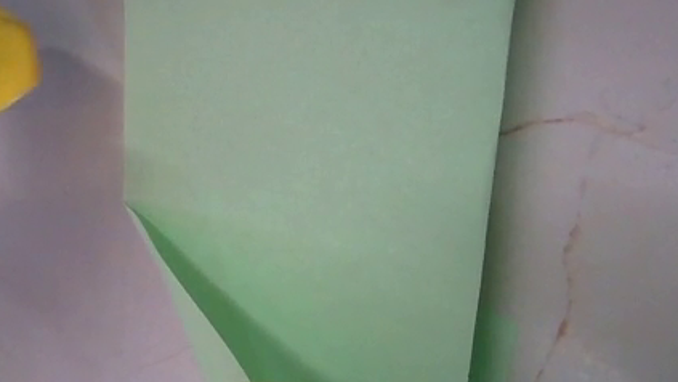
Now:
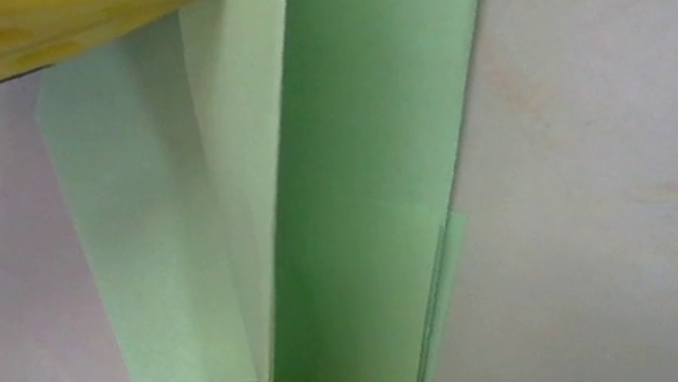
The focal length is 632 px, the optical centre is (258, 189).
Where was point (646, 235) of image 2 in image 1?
[375, 166]
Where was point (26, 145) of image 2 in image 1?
[64, 157]
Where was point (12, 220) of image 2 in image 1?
[67, 209]
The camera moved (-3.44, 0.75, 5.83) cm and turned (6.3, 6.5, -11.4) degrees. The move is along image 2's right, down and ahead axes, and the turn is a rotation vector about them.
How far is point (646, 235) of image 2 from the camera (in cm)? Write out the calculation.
In image 1: (375, 166)
Lens distortion: small
Corrected for the turn = (375, 166) rotated by (-6.3, -6.5, 11.4) degrees = (298, 251)
Disparity in x = 298 - 646 = -348 px
Pixels from centre = 298 - 258 = 40 px
Depth = (focal length * move right - pixels from centre * move ahead) / disparity = (632 * (-3.44) - 40 * 5.83) / (-348) = (-2174.08 - 233.2) / (-348) = -2407.28 / (-348) = 6.9 cm
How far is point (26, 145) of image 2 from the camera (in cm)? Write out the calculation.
In image 1: (64, 157)
Lens distortion: small
Corrected for the turn = (64, 157) rotated by (-6.3, -6.5, 11.4) degrees = (-13, 180)
Disparity in x = -13 - 26 = -39 px
Pixels from centre = -13 - 258 = -271 px
Depth = (focal length * move right - pixels from centre * move ahead) / disparity = (632 * (-3.44) - (-271) * 5.83) / (-39) = (-2174.08 - (-1579.93)) / (-39) = -594.15 / (-39) = 15.2 cm
